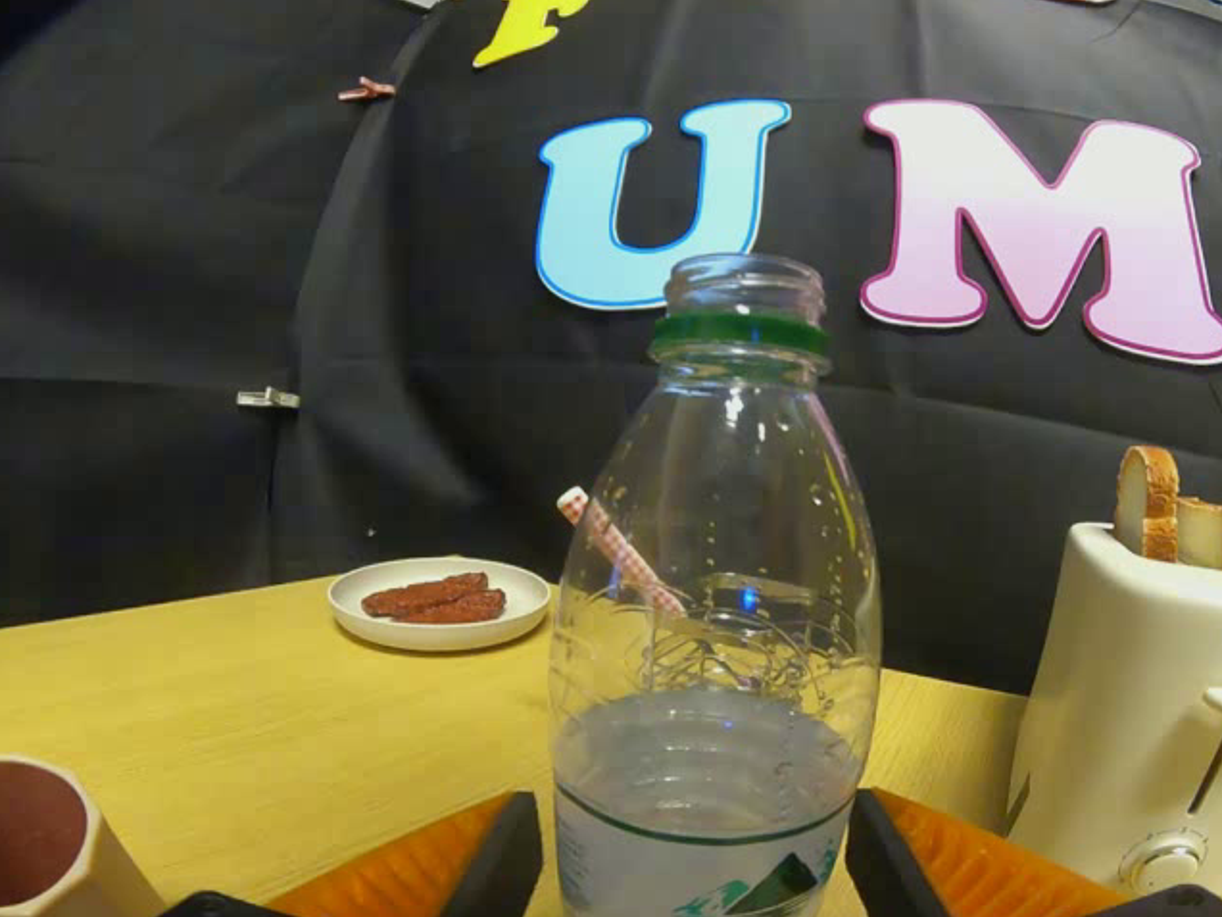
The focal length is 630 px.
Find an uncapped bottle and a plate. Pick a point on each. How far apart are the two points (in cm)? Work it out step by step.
Uncapped bottle: pixel (717, 675), depth ~ 10.3 cm
Plate: pixel (440, 637), depth ~ 44.9 cm
Difference across the image ~ 21.0 cm
Depth difference = 44.9 - 10.3 = 34.6 cm
Total distance = sqrt(difference across the image**2 + depth difference**2) = sqrt(21.0**2 + 34.6**2) = 40.5 cm
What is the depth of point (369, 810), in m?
0.243
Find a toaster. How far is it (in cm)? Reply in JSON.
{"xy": [1184, 704], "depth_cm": 14.8}
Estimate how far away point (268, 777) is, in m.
0.251
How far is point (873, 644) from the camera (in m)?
0.114
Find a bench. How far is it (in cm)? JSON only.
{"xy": [223, 731], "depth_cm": 28.7}
